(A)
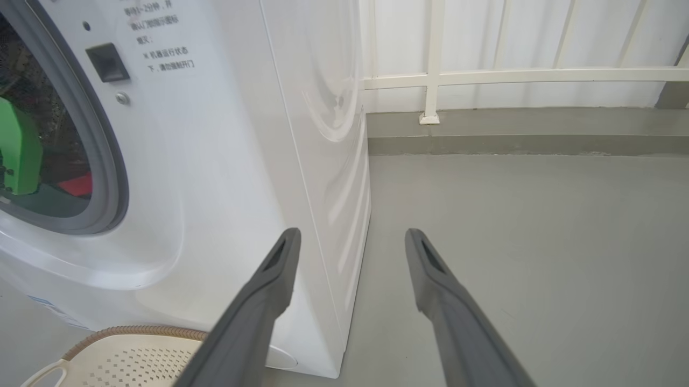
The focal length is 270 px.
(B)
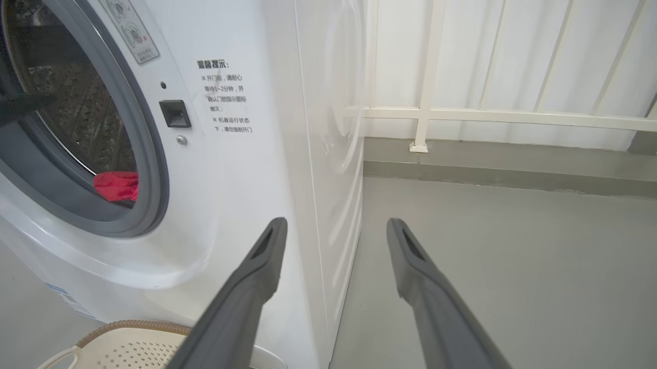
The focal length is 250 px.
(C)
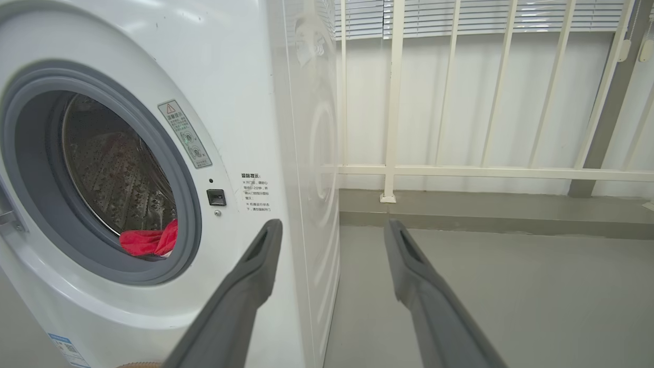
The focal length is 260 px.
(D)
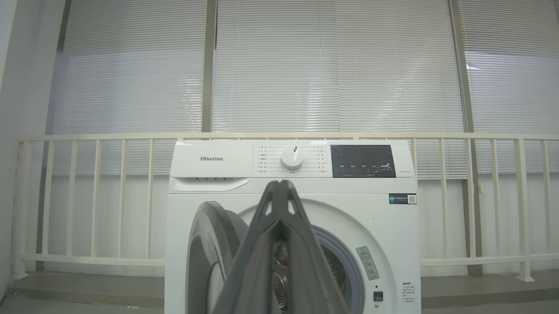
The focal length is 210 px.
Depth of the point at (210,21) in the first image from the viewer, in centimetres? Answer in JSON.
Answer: {"estimate_cm": 12.3}
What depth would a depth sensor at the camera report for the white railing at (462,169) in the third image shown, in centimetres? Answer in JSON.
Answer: {"estimate_cm": 117.5}
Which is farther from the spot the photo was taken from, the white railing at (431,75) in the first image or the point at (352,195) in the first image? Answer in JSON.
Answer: {"estimate": "white railing at (431,75) in the first image"}
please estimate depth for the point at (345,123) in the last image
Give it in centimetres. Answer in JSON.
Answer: {"estimate_cm": 138.9}
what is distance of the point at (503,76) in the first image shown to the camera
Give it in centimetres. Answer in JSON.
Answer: {"estimate_cm": 91.3}
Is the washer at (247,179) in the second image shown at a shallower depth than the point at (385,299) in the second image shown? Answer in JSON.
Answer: {"estimate": true}
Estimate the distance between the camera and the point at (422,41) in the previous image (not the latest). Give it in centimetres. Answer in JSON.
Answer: {"estimate_cm": 116.0}
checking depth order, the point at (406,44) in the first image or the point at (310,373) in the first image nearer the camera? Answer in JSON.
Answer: {"estimate": "point at (310,373) in the first image"}
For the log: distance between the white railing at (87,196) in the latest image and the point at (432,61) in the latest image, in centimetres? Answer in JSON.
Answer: {"estimate_cm": 244.5}
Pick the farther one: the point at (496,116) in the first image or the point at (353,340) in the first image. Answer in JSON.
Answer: {"estimate": "point at (496,116) in the first image"}
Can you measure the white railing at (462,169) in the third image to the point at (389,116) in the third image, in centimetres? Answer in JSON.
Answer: {"estimate_cm": 41.3}
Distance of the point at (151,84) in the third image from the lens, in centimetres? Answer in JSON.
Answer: {"estimate_cm": 29.0}
